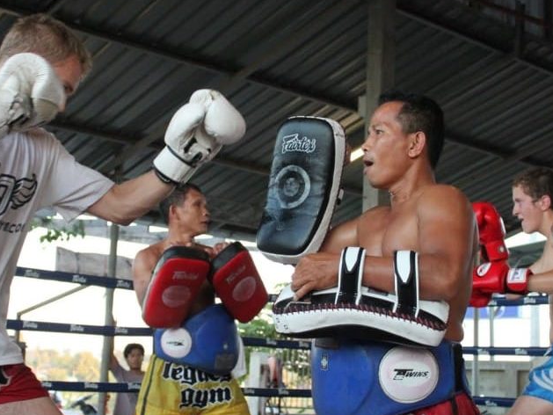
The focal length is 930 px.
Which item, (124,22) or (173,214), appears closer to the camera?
(173,214)

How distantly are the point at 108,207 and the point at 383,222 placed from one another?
2.50 feet

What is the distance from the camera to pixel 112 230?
1088 cm

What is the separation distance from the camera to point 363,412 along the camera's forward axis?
2214 mm

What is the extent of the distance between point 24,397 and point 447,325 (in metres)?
1.05

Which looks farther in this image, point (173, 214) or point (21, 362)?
point (173, 214)

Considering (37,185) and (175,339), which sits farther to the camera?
(175,339)

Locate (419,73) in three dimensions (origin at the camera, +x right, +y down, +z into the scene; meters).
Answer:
(1.55, -1.45, 10.14)

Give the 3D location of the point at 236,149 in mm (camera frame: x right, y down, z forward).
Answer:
(-473, -699, 11126)

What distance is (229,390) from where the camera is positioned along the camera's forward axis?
163 inches

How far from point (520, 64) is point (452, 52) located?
105 centimetres

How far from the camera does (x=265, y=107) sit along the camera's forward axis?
10.3 m

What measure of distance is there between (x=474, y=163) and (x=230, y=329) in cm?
903

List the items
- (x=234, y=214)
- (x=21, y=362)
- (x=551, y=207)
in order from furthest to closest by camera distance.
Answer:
(x=234, y=214) > (x=551, y=207) > (x=21, y=362)

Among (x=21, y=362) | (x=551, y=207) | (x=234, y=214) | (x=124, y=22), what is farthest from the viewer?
(x=234, y=214)

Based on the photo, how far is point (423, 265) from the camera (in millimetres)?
2143

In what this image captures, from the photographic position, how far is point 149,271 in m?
4.27

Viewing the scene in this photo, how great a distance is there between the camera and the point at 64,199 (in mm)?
2537

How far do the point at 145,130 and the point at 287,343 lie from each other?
5.31 m

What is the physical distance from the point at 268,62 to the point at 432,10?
1712 millimetres

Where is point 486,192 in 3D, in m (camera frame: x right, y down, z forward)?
(3.08, -0.22, 13.69)

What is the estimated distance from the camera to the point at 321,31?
9.15 meters

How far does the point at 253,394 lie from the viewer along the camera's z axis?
5.15 meters
